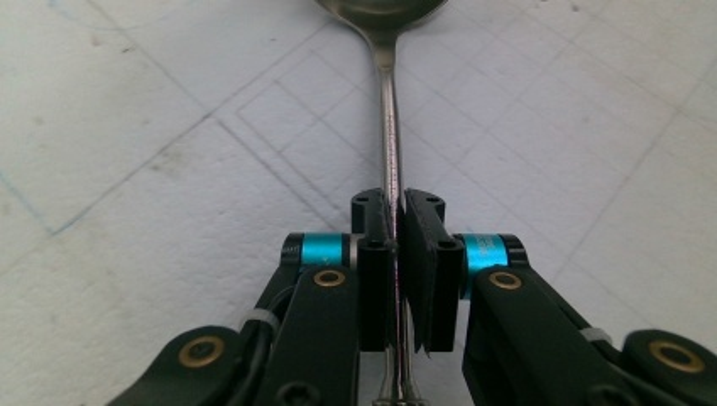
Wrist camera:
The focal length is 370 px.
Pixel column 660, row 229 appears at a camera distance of 12.2 centimeters.
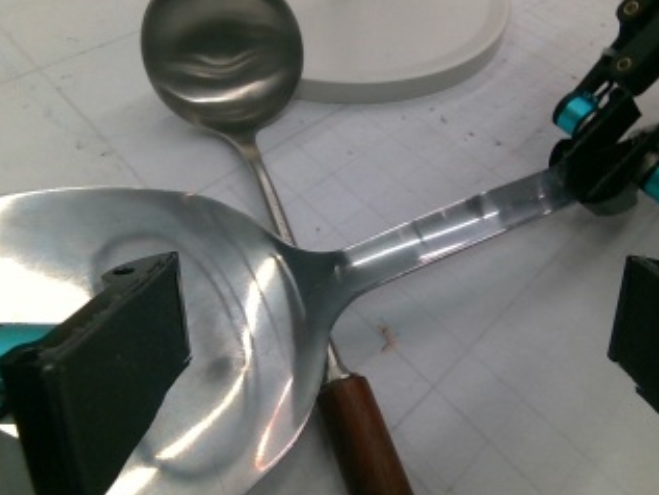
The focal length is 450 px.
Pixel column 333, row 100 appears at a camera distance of 23.2 centimeters.
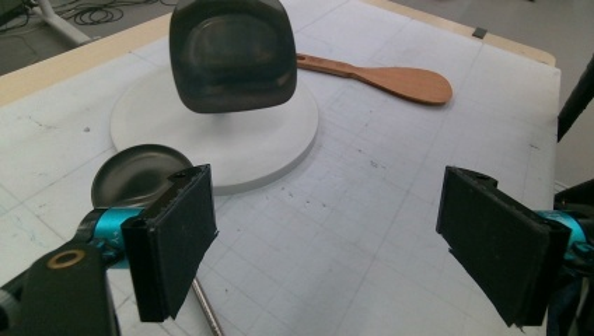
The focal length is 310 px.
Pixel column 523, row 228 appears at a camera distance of 6.8 centimeters.
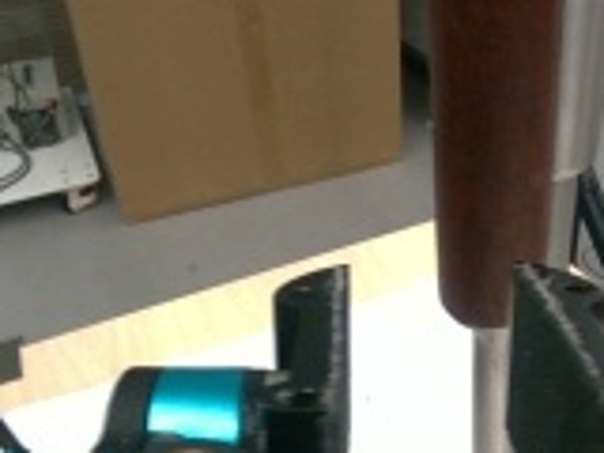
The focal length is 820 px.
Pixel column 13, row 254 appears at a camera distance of 195.8 centimeters.
